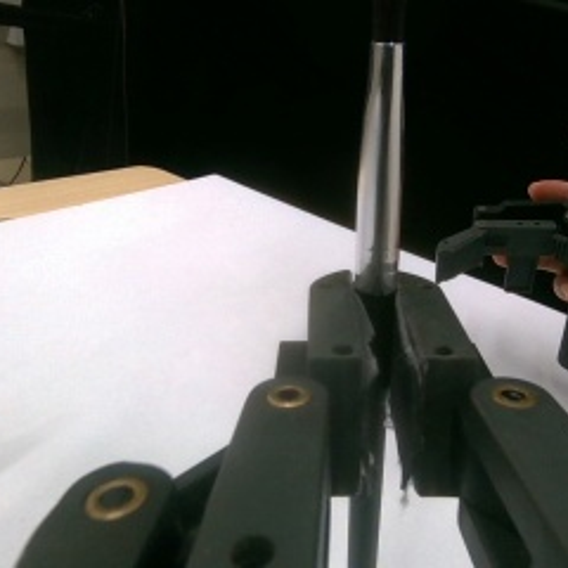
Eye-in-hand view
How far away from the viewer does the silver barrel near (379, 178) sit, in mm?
88 mm

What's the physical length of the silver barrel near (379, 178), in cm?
4.3 cm

